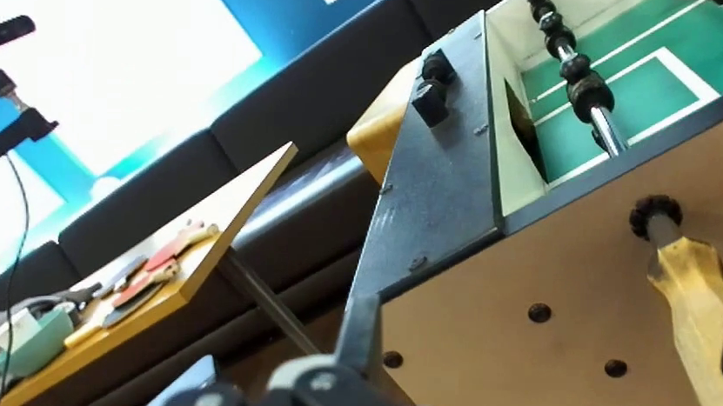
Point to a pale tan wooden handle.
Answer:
[698,315]

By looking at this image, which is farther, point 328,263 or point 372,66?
point 372,66

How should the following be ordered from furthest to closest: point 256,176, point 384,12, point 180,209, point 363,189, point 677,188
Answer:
point 180,209 > point 384,12 > point 363,189 > point 256,176 > point 677,188

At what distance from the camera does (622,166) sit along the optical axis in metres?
0.342

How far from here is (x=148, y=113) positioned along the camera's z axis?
4252 mm

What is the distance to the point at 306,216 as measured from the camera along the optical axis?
2.651 meters

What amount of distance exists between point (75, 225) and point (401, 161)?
3366 millimetres

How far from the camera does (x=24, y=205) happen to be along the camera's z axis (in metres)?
4.323

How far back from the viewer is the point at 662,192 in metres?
0.336

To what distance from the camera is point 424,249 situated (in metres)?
0.403

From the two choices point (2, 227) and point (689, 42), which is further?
point (2, 227)

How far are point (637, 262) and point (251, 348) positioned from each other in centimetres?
282.7

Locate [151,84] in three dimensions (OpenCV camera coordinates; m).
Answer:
(-1.279, -0.723, 4.177)

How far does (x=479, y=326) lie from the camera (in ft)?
1.282

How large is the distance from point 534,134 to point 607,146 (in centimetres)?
36.4

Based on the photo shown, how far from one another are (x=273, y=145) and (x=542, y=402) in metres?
2.927

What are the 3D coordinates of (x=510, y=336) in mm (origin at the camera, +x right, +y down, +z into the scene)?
(94, 84, 390)

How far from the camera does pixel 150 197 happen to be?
3470 millimetres
